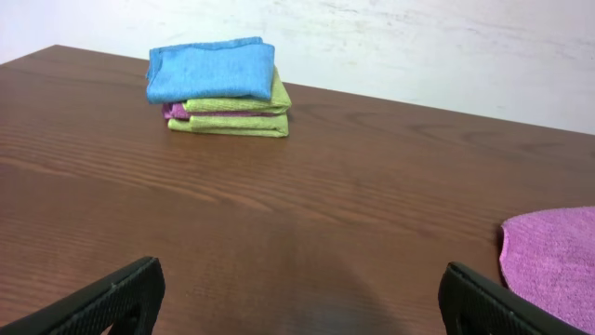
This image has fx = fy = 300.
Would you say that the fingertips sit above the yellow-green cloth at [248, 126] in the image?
No.
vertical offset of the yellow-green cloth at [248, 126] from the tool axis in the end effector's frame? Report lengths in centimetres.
6 cm down.
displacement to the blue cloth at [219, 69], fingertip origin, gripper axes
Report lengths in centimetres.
11 cm to the left, 1 cm up, 35 cm forward.
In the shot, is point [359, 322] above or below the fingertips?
Below.
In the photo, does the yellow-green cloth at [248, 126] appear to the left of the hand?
Yes.
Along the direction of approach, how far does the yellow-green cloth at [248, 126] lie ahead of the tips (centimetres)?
34 cm.
